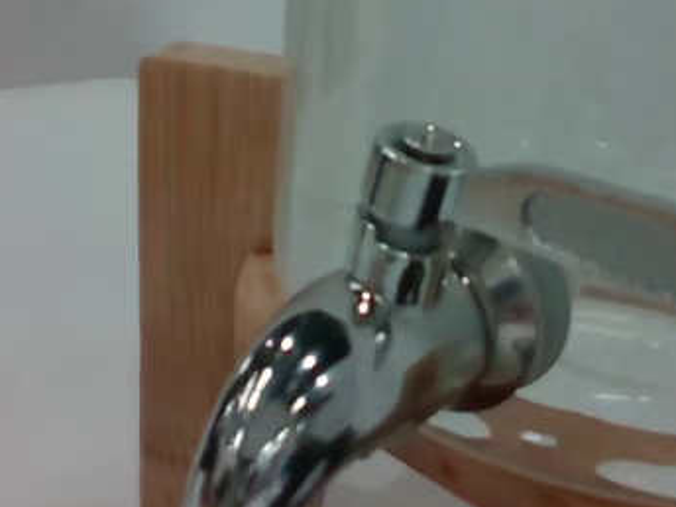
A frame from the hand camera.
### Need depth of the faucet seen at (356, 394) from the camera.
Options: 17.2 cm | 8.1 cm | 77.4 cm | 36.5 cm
17.2 cm

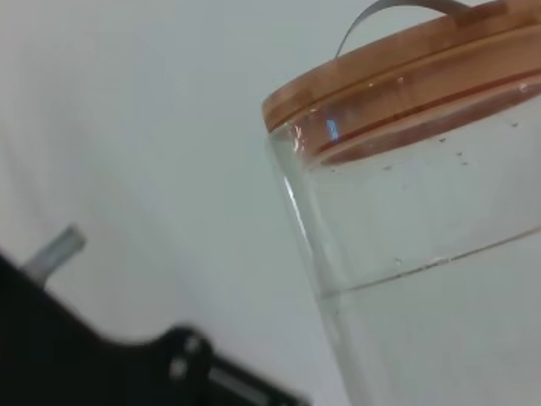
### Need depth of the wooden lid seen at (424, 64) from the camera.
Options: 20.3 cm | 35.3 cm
35.3 cm

